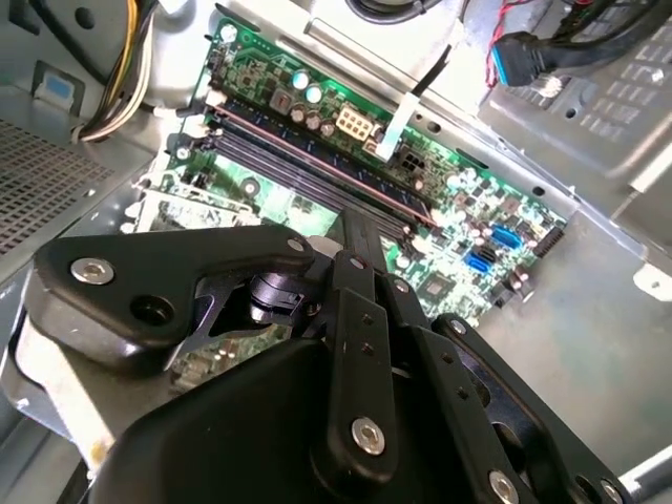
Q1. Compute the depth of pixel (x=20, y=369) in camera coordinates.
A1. 7.2 centimeters

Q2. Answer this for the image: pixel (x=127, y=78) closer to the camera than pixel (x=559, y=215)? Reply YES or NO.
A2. YES

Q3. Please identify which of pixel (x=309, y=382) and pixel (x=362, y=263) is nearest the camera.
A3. pixel (x=309, y=382)

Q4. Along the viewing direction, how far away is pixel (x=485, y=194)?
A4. 26.4 centimeters

